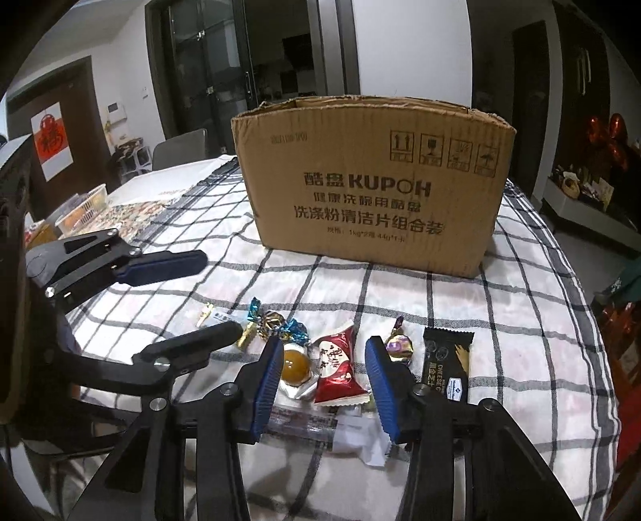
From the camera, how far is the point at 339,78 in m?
1.075

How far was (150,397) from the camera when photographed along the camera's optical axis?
75mm

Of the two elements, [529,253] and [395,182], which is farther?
[529,253]

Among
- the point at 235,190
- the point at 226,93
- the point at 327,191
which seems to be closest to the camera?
the point at 327,191

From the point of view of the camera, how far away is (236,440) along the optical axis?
62mm

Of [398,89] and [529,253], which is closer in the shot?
[529,253]

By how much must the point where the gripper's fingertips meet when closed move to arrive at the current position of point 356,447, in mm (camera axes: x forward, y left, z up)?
(-15, -17, -60)

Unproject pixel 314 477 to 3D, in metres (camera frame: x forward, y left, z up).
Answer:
(0.111, 0.006, -0.121)

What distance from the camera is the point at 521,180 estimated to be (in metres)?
2.002

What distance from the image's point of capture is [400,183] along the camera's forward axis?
0.173 m

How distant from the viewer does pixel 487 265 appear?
0.744ft

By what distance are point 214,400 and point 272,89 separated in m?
4.190

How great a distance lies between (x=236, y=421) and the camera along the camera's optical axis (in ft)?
0.212

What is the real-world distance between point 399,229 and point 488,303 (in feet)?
0.358

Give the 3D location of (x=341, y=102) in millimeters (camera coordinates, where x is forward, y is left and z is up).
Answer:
(252, -22, 216)

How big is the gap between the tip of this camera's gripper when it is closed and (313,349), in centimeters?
5.6

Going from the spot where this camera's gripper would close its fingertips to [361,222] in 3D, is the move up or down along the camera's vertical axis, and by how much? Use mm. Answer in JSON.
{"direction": "up", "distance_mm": 84}

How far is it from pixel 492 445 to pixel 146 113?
2.452m

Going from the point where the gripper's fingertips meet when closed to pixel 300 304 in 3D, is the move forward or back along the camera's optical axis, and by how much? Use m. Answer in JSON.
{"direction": "forward", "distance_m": 0.085}

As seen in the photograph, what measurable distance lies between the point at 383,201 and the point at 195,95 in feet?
6.512

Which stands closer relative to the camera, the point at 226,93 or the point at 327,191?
the point at 327,191

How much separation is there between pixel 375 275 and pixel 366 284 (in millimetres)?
15

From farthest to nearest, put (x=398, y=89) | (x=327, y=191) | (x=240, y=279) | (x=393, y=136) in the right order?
(x=398, y=89)
(x=240, y=279)
(x=327, y=191)
(x=393, y=136)

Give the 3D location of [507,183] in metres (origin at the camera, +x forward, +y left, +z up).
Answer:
(0.386, -0.384, 0.194)

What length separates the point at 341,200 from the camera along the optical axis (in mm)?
201

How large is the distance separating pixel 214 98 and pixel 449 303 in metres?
1.914

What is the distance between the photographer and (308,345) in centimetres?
18.1
